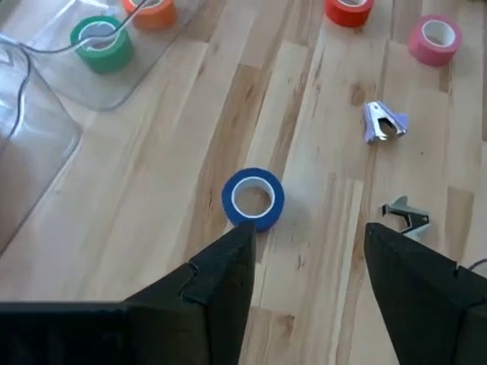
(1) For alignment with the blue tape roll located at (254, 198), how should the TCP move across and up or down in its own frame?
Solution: To line the gripper up with the blue tape roll located at (254, 198) in its own frame, it should move 3.9 cm to the left and 7.5 cm down.
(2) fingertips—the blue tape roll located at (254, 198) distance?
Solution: Distance from the claw tips to the blue tape roll located at (254, 198) is estimated at 23.9 cm.
